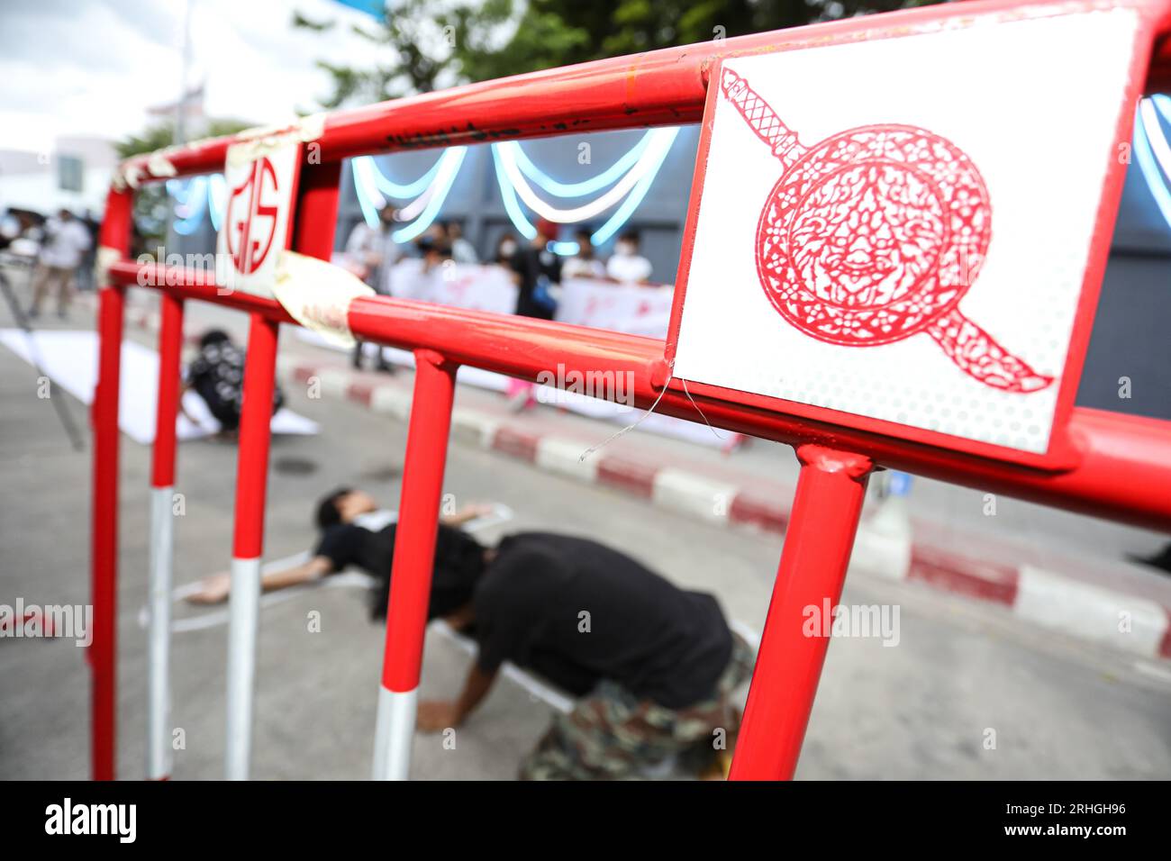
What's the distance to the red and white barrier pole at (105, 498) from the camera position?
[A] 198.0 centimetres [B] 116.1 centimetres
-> B
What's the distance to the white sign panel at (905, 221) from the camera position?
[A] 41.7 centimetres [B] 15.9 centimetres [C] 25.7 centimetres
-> A
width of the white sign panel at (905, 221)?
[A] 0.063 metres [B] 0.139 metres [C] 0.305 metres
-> C
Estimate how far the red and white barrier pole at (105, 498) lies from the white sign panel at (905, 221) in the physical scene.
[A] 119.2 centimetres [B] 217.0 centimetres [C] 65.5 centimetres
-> A
